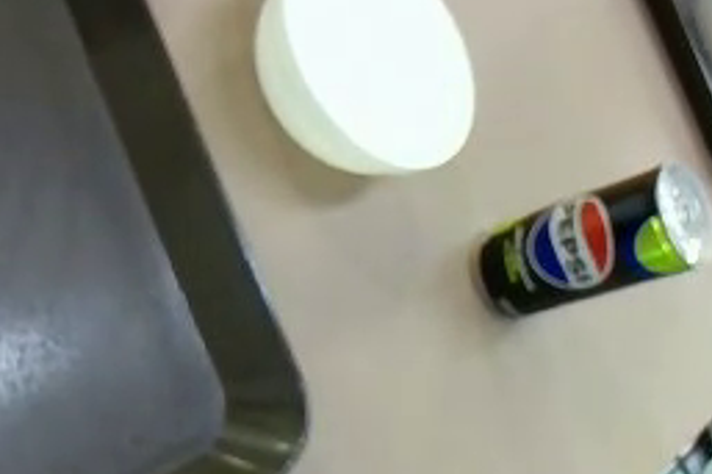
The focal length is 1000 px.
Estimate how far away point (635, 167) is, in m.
0.642
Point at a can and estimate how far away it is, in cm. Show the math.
Position in the image: (641, 228)
Opposite edges: (578, 198), (611, 289)
Apparent span = sqrt((611 - 578)^2 + (289 - 198)^2) = 97 px
Actual span ≈ 4.5 cm
Depth = focal length * actual span / apparent span = 1000 * 4.5 / 97 = 46.4 cm
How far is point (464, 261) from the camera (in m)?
0.502
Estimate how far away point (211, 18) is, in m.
0.434
